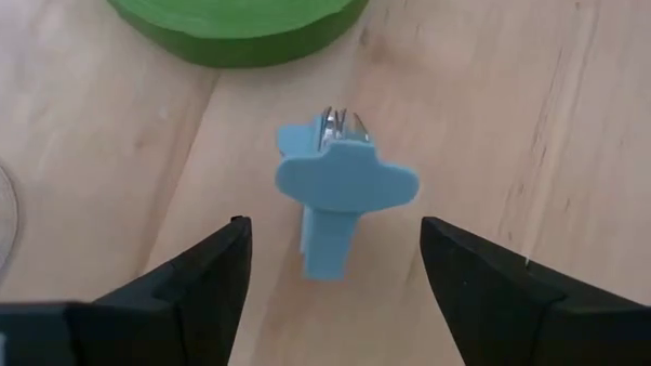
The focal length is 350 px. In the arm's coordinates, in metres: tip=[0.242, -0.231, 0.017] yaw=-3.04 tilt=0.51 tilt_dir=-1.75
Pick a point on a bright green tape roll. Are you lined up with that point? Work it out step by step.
Bright green tape roll: at (226, 24)
Spot straight below the gripper: (339, 235)
Error right in the image ~ -0.036 m
Error up in the image ~ 0.068 m
Image right, in the arm's axes = (cos(yaw), sin(yaw)) = (cos(-3.04), sin(-3.04)) = (-0.995, -0.101)
Image up, in the arm's axes = (-sin(yaw), cos(yaw)) = (0.101, -0.995)
Move = error right * image right + error up * image up = -0.036 * (-0.995, -0.101) + 0.068 * (0.101, -0.995) = (0.043, -0.064) m
Target = tip + move = (0.242, -0.231) + (0.043, -0.064) = (0.285, -0.295) m
Distance to move = sqrt(0.043**2 + (-0.064)**2) = 0.077 m
Lined up (within 0.02 m)? 0.077 >= 0.02, so no
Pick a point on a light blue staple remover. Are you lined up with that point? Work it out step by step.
Light blue staple remover: at (332, 174)
Spot straight below the gripper: (339, 235)
Error right in the image ~ -0.006 m
Error up in the image ~ 0.017 m
Image right, in the arm's axes = (cos(yaw), sin(yaw)) = (cos(-3.04), sin(-3.04)) = (-0.995, -0.101)
Image up, in the arm's axes = (-sin(yaw), cos(yaw)) = (0.101, -0.995)
Move = error right * image right + error up * image up = -0.006 * (-0.995, -0.101) + 0.017 * (0.101, -0.995) = (0.008, -0.016) m
Target = tip + move = (0.242, -0.231) + (0.008, -0.016) = (0.250, -0.247) m
Distance to move = sqrt(0.008**2 + (-0.016)**2) = 0.018 m
Lined up (within 0.02 m)? 0.018 < 0.02, so yes
